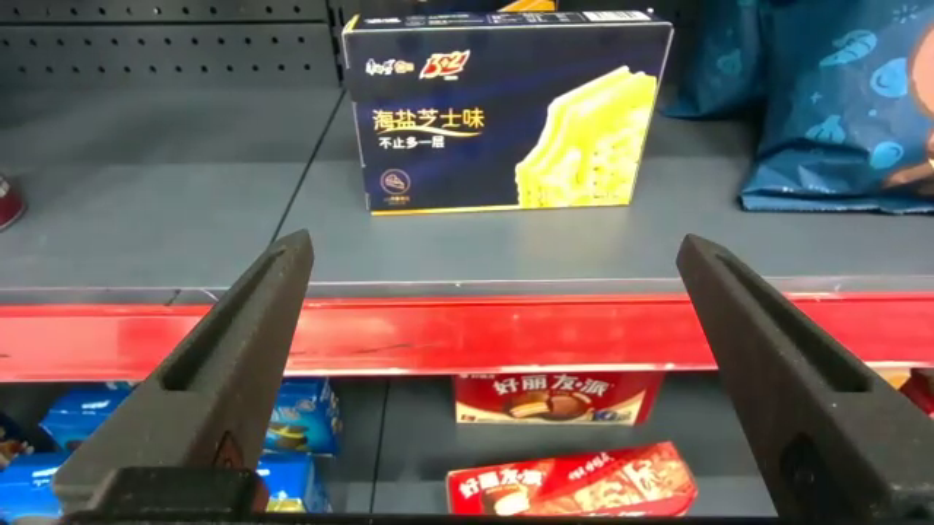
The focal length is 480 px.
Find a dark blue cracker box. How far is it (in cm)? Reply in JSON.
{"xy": [504, 96], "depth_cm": 24.4}
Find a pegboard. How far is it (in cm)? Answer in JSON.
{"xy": [222, 53], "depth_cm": 43.6}
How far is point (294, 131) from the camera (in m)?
0.374
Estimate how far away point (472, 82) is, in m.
0.238
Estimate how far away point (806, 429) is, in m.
0.077
